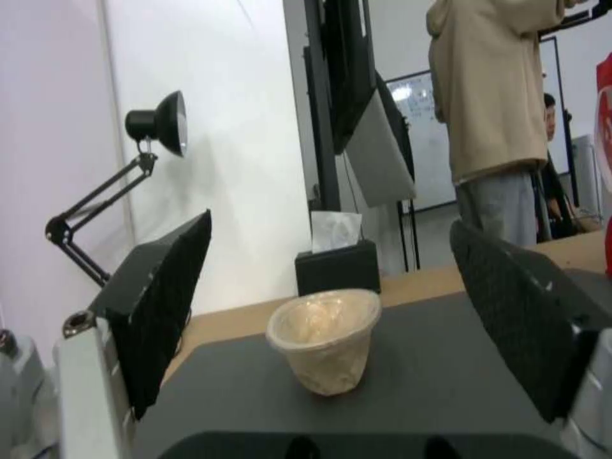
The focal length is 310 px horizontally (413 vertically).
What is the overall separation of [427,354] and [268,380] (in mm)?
229

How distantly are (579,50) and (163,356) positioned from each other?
4.044m

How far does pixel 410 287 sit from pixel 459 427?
18.44 inches

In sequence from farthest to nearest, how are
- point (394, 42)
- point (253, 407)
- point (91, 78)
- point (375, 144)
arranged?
point (394, 42)
point (375, 144)
point (91, 78)
point (253, 407)

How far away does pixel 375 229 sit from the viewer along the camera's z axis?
293.6cm

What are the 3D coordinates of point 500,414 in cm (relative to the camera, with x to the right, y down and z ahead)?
(19.6, 13.8, 30.5)

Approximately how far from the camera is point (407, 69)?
3.010 meters

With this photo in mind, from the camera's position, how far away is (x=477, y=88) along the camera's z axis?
4.010 feet

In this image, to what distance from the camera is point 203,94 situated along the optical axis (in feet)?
3.009

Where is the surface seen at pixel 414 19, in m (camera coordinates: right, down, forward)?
(1.064, -1.545, 2.991)

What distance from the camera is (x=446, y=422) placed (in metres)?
0.309

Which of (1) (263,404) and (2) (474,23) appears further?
(2) (474,23)

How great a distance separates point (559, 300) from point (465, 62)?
4.585 feet

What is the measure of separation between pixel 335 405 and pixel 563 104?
11.822 ft

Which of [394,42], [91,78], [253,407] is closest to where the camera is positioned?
[253,407]

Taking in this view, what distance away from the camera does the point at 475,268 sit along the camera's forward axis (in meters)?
0.113

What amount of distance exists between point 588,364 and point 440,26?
1.524m

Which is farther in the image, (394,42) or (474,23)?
(394,42)

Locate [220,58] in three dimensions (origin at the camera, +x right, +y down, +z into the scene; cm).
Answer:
(-24.9, -38.3, 91.2)

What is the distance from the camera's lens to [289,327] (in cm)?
45.0

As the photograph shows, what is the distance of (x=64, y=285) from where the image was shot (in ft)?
3.054

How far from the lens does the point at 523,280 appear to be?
9.0cm

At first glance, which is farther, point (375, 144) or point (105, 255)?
point (375, 144)
